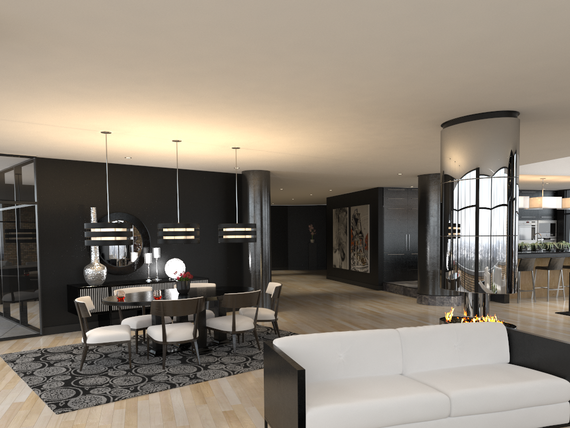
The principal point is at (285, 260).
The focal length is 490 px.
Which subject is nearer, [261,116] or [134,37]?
[134,37]

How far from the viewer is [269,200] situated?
372 inches

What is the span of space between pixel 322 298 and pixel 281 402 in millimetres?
8510

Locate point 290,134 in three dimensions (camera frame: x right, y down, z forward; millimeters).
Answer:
(71, -1542, 5992)

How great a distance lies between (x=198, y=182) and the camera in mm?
9204

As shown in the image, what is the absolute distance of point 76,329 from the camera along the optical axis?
25.9 ft

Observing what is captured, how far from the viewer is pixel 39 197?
24.6 feet

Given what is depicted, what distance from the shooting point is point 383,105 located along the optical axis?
468 cm

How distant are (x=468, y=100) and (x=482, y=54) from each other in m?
1.20

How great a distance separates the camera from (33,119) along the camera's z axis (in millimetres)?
5081

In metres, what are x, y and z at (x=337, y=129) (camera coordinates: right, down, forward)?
(0.61, -1.53, 5.70)

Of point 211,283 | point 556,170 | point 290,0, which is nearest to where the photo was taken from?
point 290,0

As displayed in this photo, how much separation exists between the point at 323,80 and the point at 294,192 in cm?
1052

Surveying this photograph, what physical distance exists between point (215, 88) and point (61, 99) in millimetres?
1427

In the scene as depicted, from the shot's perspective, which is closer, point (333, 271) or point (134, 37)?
point (134, 37)

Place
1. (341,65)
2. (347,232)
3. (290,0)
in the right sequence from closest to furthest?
(290,0)
(341,65)
(347,232)

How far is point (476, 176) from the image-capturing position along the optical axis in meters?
5.06

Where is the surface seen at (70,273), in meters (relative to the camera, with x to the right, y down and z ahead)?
(-3.42, 0.19, 7.83)

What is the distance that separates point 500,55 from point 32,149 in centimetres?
607

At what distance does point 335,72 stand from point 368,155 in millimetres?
4052

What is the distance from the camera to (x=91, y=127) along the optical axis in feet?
18.0

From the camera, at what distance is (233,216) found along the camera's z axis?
31.9ft
